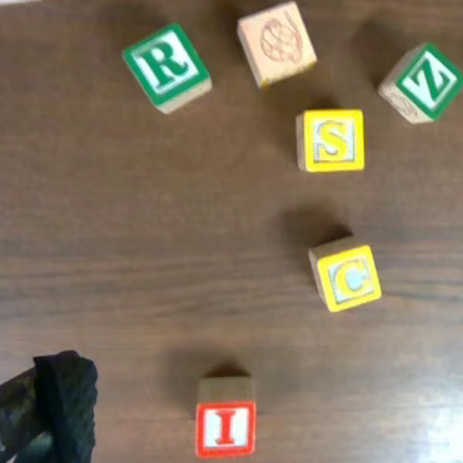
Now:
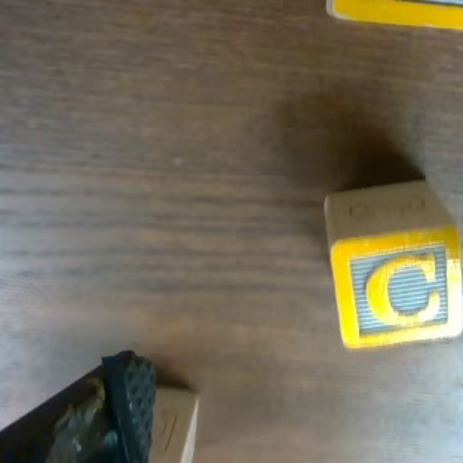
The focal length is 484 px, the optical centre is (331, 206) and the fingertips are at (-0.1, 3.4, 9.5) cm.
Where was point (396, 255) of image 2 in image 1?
[345, 262]
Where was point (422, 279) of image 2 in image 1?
[358, 272]
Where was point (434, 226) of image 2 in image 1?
[359, 247]
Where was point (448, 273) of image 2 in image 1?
[369, 268]
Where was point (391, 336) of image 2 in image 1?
[351, 302]
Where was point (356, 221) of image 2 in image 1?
[325, 250]
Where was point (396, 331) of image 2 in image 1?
[353, 300]
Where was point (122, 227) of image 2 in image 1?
[210, 280]
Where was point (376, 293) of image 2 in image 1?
[340, 282]
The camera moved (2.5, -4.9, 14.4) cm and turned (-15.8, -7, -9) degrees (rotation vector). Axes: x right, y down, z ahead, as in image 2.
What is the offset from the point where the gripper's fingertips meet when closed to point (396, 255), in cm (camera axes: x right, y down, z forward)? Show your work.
Same point in image 1: (345, 262)
Lens distortion: small
Corrected for the turn = (345, 262) rotated by (15.8, 7, 9) degrees = (407, 134)
Parallax in y = 134 - 255 = -121 px
Pixels from centre = 134 - 206 = -72 px
Depth = (focal length * move down - pixels from centre * move ahead) / parallax = (484 * (-4.9) - (-72) * 14.4) / (-121) = (-2371.6 - (-1036.8)) / (-121) = -1334.8 / (-121) = 11.0 cm
Right of the camera = (x - centre x) * depth / focal length = (396 - 331) * 11.0 / 484 = 1.5 cm
Down from the camera = (y - centre y) * depth / focal length = (255 - 206) * 11.0 / 484 = 1.1 cm
From the fingertips = (right, down, depth) - fingertips = (1.5, 1.1, 11.0) - (-0.1, 3.4, 9.5) = (1.6, -2.3, 1.5) cm
If I closed now, would that point be between the fingertips? no
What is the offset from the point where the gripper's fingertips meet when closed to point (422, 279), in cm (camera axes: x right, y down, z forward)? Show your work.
Same point in image 1: (358, 272)
Lens distortion: small
Corrected for the turn = (358, 272) rotated by (15.8, 7, 9) degrees = (418, 146)
Parallax in y = 146 - 279 = -133 px
Pixels from centre = 146 - 206 = -60 px
Depth = (focal length * move down - pixels from centre * move ahead) / parallax = (484 * (-4.9) - (-60) * 14.4) / (-133) = (-2371.6 - (-864)) / (-133) = -1507.6 / (-133) = 11.3 cm
Right of the camera = (x - centre x) * depth / focal length = (422 - 331) * 11.3 / 484 = 2.1 cm
Down from the camera = (y - centre y) * depth / focal length = (279 - 206) * 11.3 / 484 = 1.7 cm
From the fingertips = (right, down, depth) - fingertips = (2.1, 1.7, 11.3) - (-0.1, 3.4, 9.5) = (2.2, -1.7, 1.8) cm
If I closed now, would that point be between the fingertips? no
